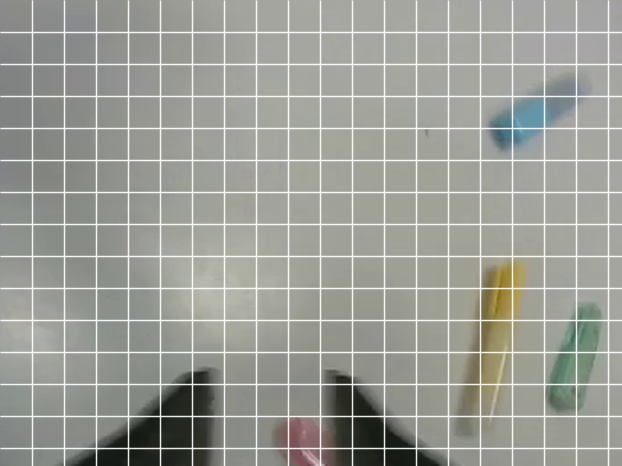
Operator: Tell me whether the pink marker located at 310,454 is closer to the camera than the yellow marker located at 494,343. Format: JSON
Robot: {"answer": true}
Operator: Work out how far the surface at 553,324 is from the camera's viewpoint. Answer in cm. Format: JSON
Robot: {"answer_cm": 50.6}
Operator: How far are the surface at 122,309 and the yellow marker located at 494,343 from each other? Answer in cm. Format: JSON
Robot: {"answer_cm": 25.2}
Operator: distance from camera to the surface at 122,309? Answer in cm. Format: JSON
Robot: {"answer_cm": 33.7}
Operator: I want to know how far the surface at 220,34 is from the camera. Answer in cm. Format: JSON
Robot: {"answer_cm": 40.2}
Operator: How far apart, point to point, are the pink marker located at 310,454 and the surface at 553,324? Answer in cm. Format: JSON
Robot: {"answer_cm": 22.9}
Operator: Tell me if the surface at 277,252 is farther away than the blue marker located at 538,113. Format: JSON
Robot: {"answer": false}
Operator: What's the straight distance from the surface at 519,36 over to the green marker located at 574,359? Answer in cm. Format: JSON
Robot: {"answer_cm": 24.7}
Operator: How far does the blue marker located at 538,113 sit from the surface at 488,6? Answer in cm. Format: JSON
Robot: {"answer_cm": 8.9}
